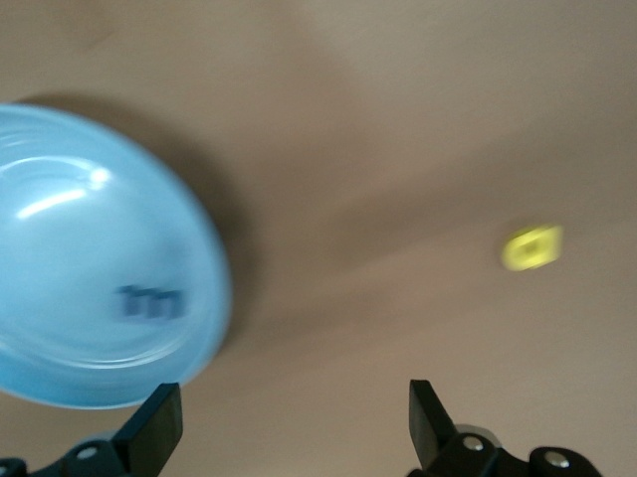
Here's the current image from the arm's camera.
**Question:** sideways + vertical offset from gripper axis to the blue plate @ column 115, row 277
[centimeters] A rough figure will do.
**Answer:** left by 12 cm, then up by 3 cm

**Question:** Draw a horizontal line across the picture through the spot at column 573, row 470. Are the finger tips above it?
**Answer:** yes

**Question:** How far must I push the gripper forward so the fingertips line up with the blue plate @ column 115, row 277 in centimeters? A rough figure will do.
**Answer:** 9 cm

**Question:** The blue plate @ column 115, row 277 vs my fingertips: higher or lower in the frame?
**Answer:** higher

